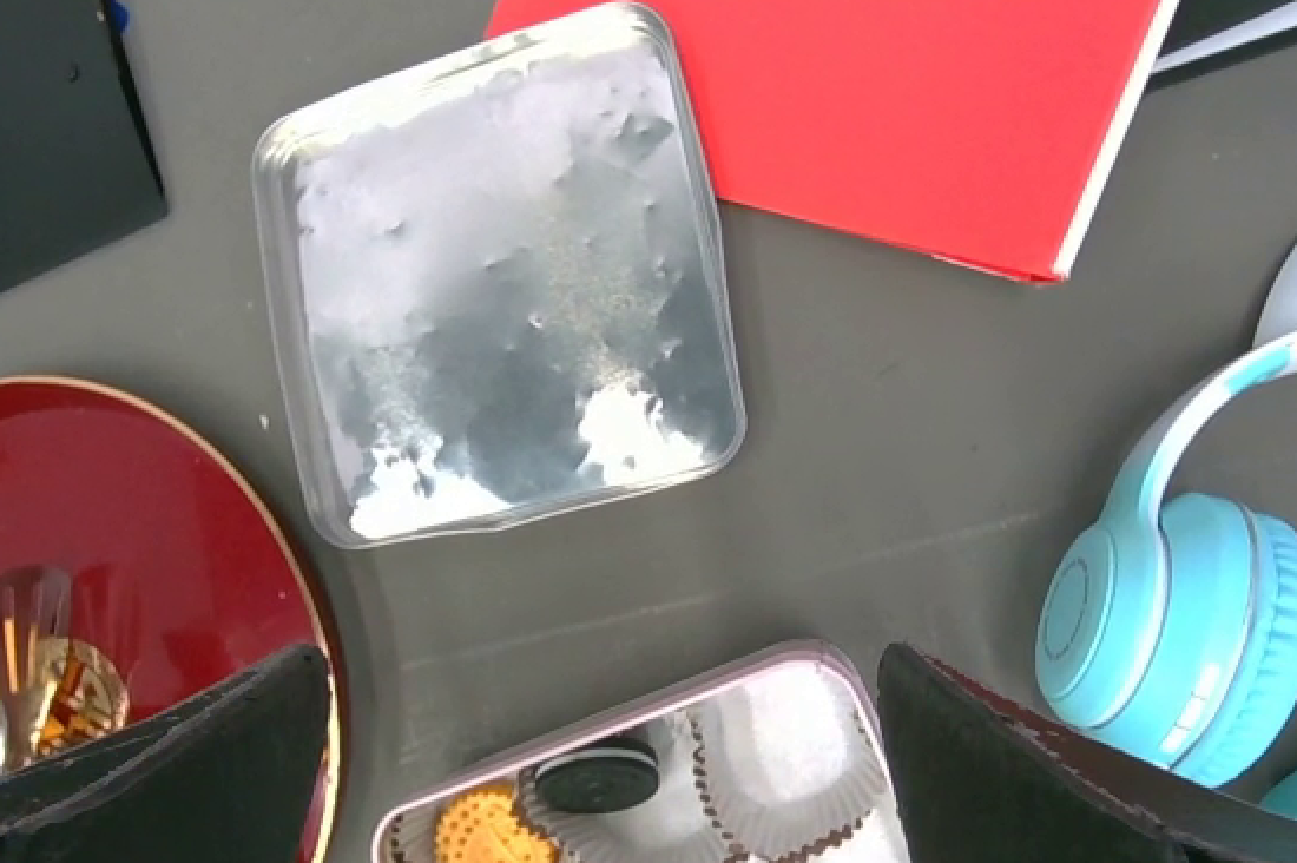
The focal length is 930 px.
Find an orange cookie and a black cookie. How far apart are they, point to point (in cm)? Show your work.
Orange cookie: at (489, 845), depth: about 35.8 cm
Black cookie: at (597, 779), depth: about 33.0 cm
Offset in the image plane: about 5.4 cm
Depth offset = 35.8 - 33.0 = 2.8 cm
Straight-line distance = sqrt(offset in the image plane^2 + depth offset^2) = sqrt(5.4^2 + 2.8^2) = 6.1 cm
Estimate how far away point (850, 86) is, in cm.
32.6
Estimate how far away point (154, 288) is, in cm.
41.3
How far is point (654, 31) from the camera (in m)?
0.347
